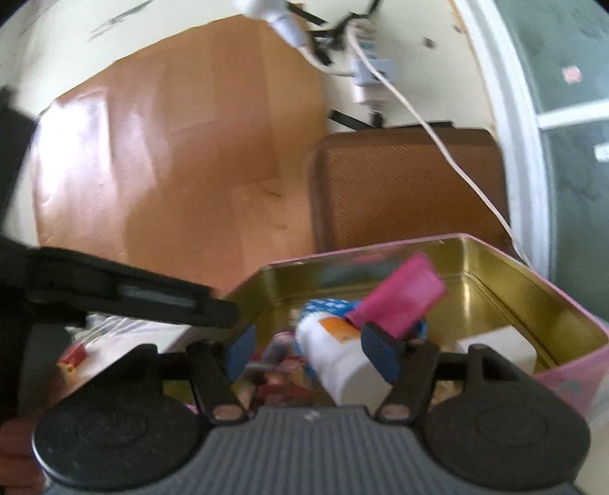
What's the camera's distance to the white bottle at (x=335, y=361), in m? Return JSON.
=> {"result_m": 0.191}
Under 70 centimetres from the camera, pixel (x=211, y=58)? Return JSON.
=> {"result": true}
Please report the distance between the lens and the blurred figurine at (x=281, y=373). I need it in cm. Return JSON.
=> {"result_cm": 21.1}
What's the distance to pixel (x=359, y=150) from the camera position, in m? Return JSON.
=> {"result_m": 0.415}
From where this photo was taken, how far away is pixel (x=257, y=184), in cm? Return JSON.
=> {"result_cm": 44.6}
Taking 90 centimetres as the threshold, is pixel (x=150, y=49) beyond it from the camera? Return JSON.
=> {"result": false}
